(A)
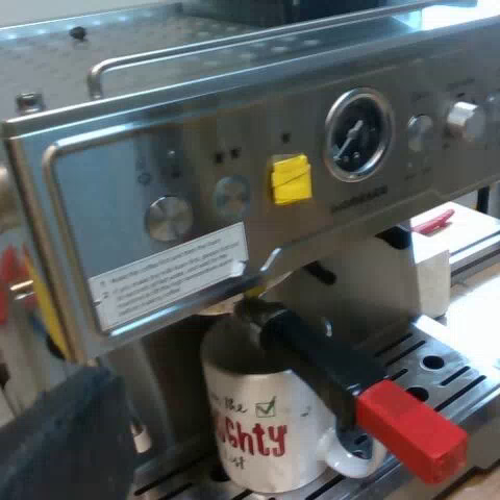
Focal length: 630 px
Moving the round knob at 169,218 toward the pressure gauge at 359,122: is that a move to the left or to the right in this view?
right

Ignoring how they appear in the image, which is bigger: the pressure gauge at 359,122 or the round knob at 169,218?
pressure gauge

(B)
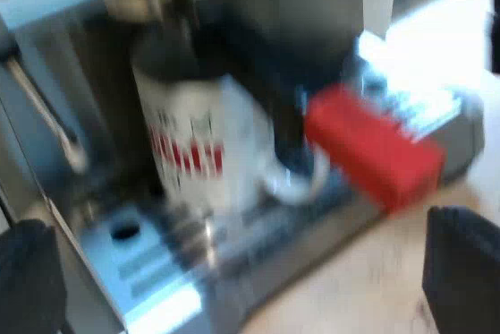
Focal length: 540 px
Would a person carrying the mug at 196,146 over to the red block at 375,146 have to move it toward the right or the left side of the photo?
right

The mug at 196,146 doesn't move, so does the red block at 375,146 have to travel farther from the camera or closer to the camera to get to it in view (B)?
farther

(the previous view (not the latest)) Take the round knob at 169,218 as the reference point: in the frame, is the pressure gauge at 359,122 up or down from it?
up

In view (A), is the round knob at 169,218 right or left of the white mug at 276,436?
left

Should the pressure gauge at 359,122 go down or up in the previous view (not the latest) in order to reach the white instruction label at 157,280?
down

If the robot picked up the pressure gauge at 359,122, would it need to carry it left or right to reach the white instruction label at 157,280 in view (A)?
left

